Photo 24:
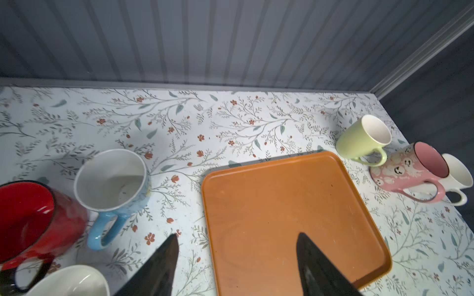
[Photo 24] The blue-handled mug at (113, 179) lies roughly 273mm from the fingertips.
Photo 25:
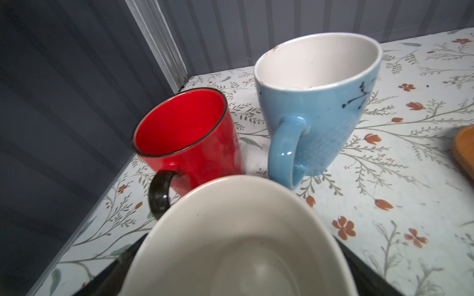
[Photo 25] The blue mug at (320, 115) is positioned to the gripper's right.
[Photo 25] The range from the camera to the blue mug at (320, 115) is 104mm.
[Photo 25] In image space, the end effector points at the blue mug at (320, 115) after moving up.
